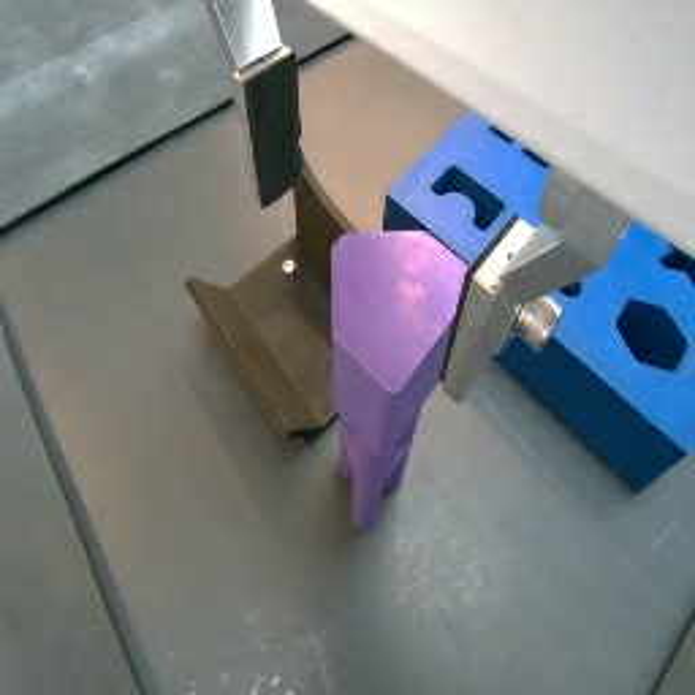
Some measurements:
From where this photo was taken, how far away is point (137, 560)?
10.1in

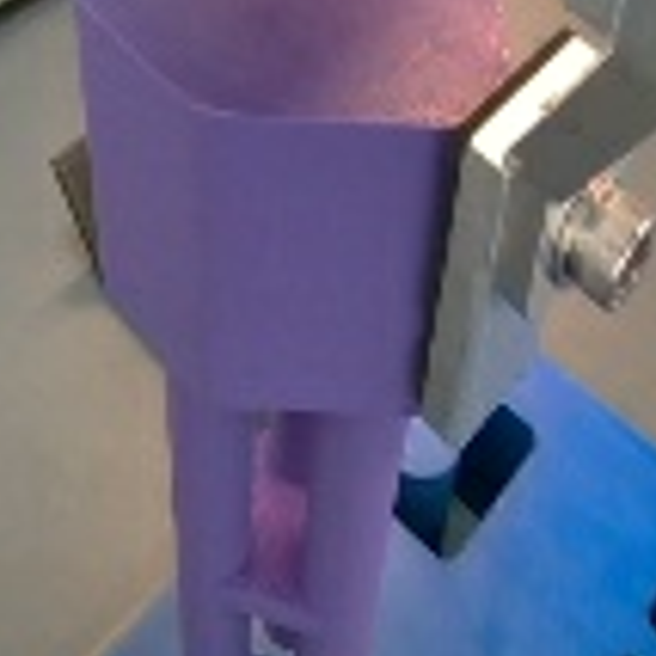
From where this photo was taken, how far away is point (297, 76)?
5.3in

